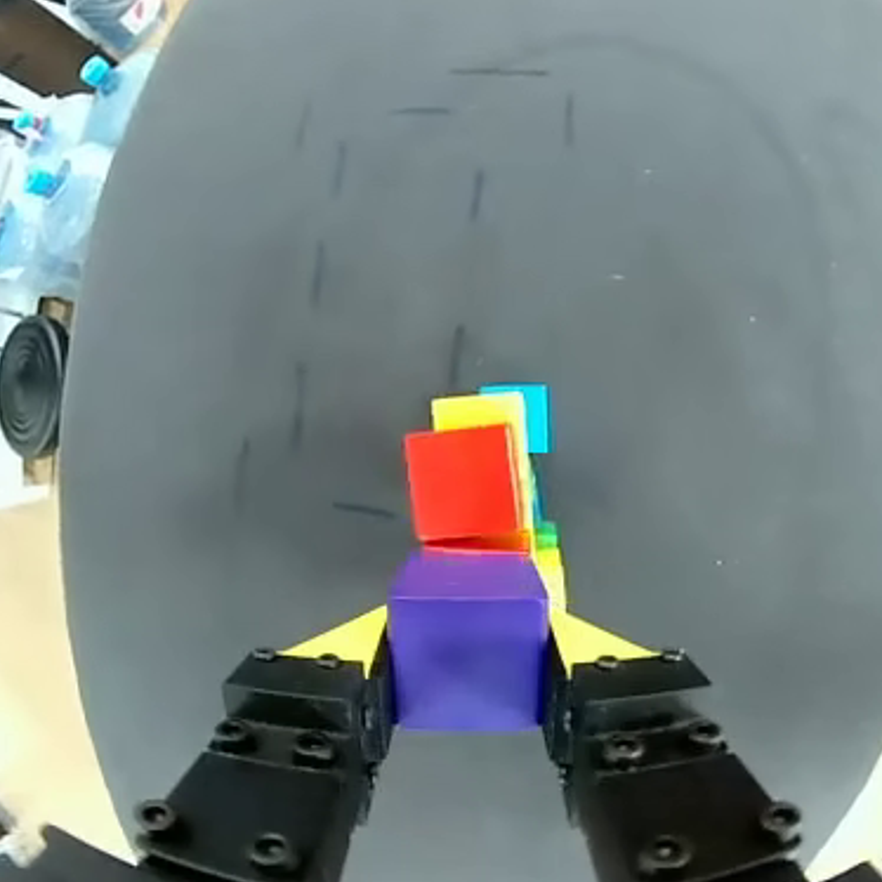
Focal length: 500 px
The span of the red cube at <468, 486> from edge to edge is 30 millimetres.
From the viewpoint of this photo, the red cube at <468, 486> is 136 millimetres away.
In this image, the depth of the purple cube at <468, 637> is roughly 95 millimetres.
